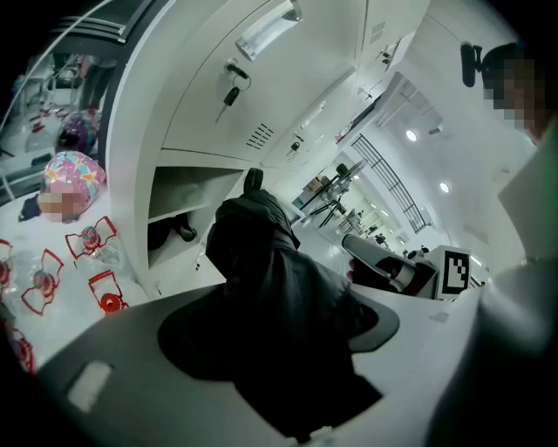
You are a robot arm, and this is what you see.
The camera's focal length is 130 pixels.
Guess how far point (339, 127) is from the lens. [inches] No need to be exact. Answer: ~25 in
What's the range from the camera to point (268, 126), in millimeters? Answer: ~259 mm
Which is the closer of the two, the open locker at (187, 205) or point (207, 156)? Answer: point (207, 156)
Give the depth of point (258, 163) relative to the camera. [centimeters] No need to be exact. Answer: ~38 cm
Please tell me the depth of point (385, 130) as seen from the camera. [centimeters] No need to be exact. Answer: ~402 cm
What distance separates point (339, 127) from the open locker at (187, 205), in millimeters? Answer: ~849 mm
